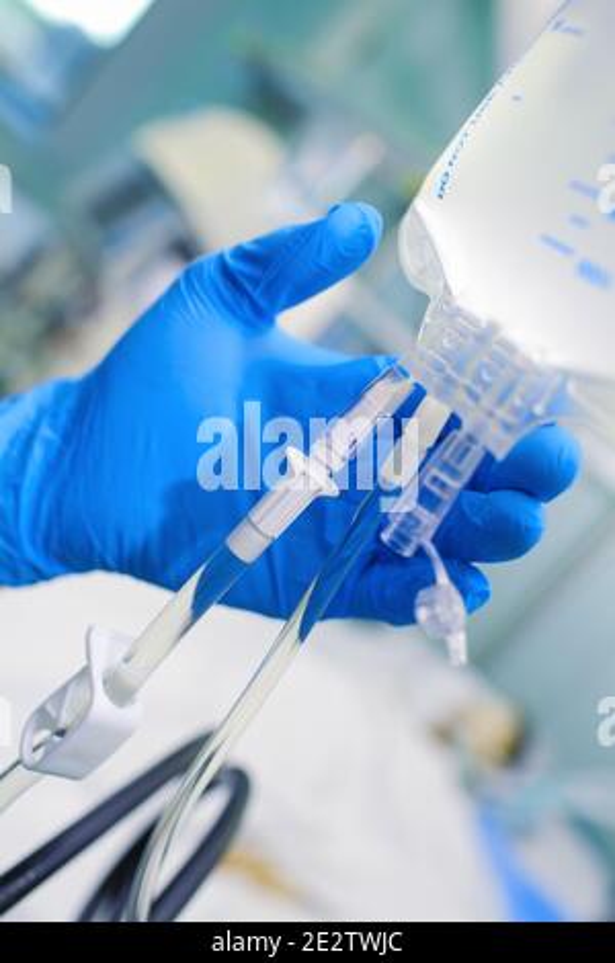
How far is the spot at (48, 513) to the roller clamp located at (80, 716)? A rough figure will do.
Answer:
About 0.13 metres, straight-line.
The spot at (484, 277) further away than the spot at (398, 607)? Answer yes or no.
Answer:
No
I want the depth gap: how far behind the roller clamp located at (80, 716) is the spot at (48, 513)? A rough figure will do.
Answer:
It's 0.12 metres farther away.
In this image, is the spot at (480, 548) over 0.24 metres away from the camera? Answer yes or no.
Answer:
Yes
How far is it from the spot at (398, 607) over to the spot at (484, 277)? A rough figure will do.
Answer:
roughly 0.12 metres
